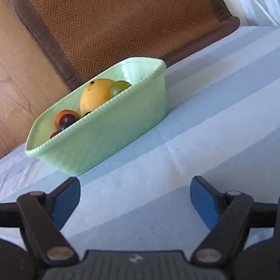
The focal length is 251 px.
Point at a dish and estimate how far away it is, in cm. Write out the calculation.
Position in the image: (106, 135)
Edges: (39, 158), (165, 74)
Apparent span = √((165 − 39)² + (158 − 74)²) = 151 px
Real span ≈ 14.9 cm
Depth = focal length × real span / apparent span = 251 × 14.9 / 151 = 24.8 cm
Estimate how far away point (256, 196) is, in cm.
12.9
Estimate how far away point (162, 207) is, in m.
0.162
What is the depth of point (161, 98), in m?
0.252
